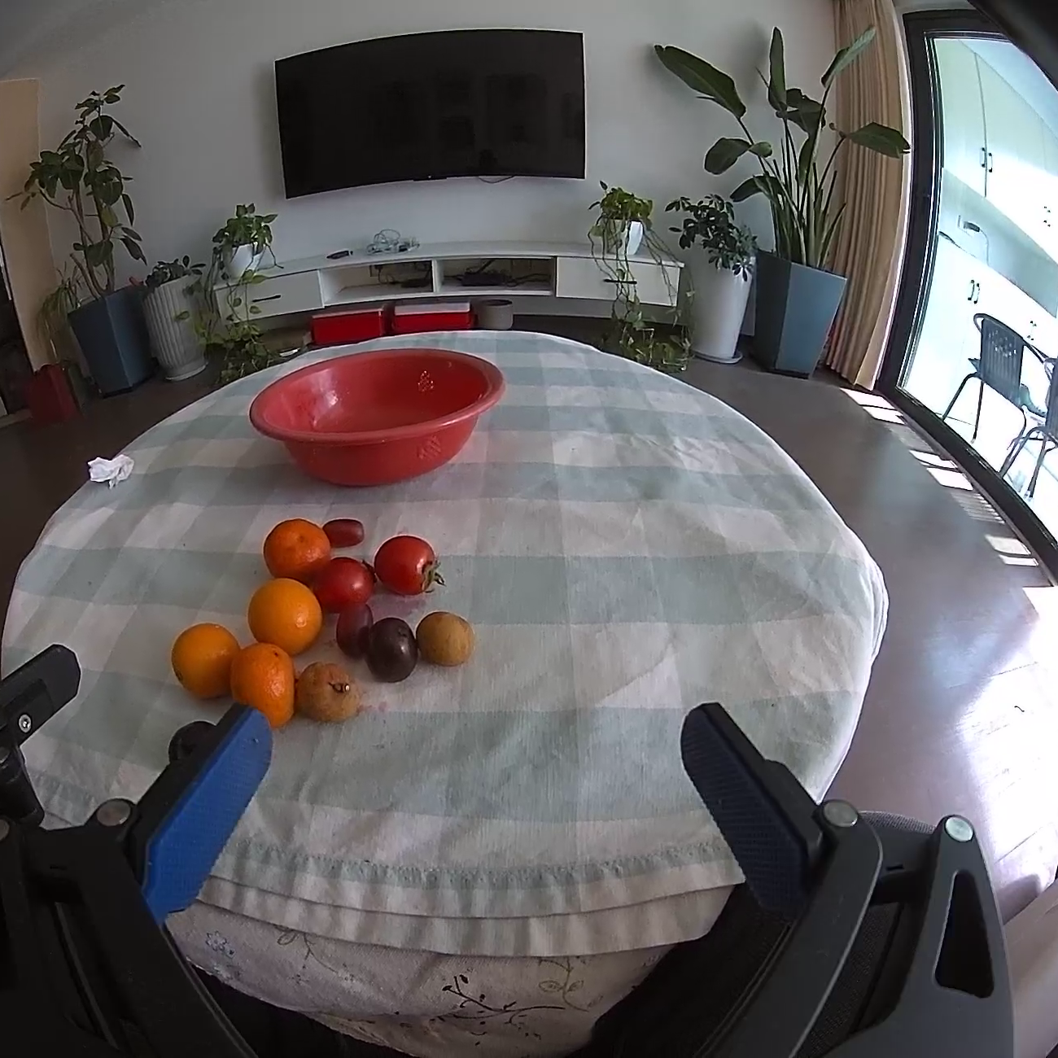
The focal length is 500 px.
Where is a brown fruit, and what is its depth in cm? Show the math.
Pixel: (443, 633)
Edge pixels: (416, 631), (473, 646)
Span in the image = sqrt((473 - 416)^2 + (646 - 631)^2) = 59 px
Physical span ≈ 2.8 cm
Depth = focal length * physical span / span in the image = 500 * 2.8 / 59 = 23.7 cm
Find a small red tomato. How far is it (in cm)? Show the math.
Pixel: (407, 560)
Edge pixels: (376, 575), (436, 556)
Span in the image = sqrt((436 - 376)^2 + (575 - 556)^2) = 63 px
Physical span ≈ 3.4 cm
Depth = focal length * physical span / span in the image = 500 * 3.4 / 63 = 27.0 cm
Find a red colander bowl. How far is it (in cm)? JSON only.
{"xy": [325, 417], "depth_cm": 42.0}
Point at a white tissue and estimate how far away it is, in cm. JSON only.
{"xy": [113, 472], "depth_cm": 38.0}
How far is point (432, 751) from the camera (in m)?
0.205
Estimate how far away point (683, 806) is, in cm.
17.7
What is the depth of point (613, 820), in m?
0.176
